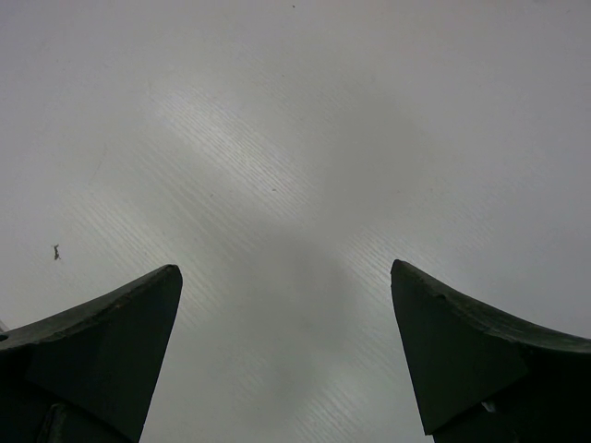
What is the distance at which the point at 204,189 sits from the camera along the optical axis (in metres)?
0.293

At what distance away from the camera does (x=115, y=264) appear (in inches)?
11.48

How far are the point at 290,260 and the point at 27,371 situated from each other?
221 mm

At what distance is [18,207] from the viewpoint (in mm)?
302

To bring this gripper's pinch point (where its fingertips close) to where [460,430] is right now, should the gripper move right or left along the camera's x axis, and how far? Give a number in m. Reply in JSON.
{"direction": "right", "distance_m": 0.044}

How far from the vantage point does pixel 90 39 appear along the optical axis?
313 millimetres

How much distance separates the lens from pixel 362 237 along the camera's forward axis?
0.281m

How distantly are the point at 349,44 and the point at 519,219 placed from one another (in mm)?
192

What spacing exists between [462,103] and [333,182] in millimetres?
119

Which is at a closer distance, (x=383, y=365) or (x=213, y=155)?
(x=383, y=365)

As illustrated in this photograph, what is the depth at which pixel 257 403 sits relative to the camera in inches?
10.77

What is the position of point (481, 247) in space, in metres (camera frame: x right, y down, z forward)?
(0.139, 0.018, 0.274)

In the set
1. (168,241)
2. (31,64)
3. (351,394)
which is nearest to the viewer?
(351,394)

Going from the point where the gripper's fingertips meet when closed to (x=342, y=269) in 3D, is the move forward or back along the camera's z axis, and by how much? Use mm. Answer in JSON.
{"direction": "forward", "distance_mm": 130}

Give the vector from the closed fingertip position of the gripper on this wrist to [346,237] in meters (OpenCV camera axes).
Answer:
(0.043, -0.009, 0.132)

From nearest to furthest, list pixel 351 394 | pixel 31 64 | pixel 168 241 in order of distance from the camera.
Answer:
1. pixel 351 394
2. pixel 168 241
3. pixel 31 64

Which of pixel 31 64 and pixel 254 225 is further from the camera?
pixel 31 64

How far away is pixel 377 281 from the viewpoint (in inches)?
10.90

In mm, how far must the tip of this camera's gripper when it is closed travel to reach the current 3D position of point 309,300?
136

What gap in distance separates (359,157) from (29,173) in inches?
10.86

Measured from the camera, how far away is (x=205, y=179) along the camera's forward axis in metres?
0.294

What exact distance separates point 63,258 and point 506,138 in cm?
36.6

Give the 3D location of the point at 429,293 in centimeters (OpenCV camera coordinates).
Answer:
(3.8, 2.0, 10.5)

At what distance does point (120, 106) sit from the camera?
30.5 centimetres

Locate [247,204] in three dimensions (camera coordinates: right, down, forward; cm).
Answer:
(-4.0, -1.6, 28.9)

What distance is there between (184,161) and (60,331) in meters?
0.232

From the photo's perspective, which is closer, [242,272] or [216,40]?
[242,272]
